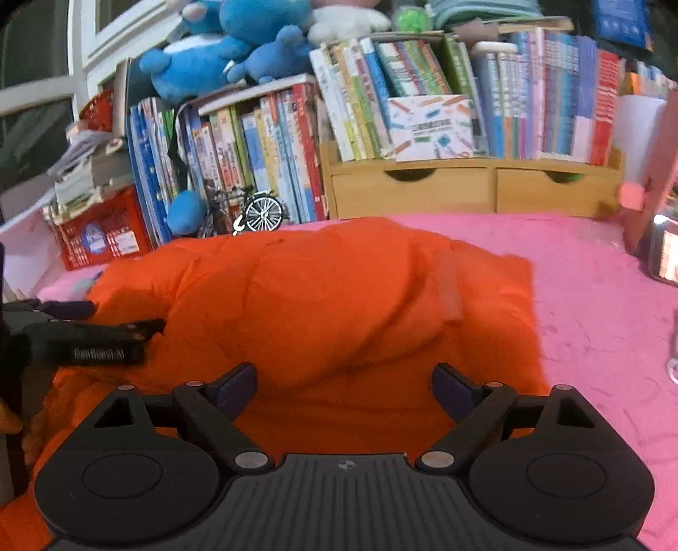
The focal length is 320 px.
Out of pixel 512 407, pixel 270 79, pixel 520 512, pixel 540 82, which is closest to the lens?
pixel 520 512

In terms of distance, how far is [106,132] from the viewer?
42.3 cm

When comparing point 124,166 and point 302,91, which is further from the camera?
point 124,166

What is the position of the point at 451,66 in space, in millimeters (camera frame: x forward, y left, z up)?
(377, -160, 346)

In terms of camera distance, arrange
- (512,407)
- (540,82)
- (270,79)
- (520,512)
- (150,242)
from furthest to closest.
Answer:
(150,242)
(270,79)
(540,82)
(512,407)
(520,512)

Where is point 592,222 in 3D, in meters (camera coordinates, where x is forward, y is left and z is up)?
(0.353, -0.357, 0.102)

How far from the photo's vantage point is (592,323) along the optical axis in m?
0.200

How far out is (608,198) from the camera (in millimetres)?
351

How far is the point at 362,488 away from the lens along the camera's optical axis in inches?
1.91

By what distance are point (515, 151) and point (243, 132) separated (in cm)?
43.3

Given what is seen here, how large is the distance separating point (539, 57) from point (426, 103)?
0.682 ft

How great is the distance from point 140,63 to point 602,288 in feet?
2.331

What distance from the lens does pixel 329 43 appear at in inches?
15.42

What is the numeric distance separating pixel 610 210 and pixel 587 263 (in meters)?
0.193

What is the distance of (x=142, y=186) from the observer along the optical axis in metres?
0.466

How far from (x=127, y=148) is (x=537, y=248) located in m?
0.688

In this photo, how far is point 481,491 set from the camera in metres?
0.044

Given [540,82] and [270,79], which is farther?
[270,79]

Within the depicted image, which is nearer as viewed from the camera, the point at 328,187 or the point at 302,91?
the point at 302,91

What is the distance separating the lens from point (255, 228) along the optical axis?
1.607 ft

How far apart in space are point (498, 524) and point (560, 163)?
1.653 ft

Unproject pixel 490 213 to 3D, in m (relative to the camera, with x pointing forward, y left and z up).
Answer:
(0.414, -0.206, 0.113)

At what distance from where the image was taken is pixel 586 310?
0.708 ft
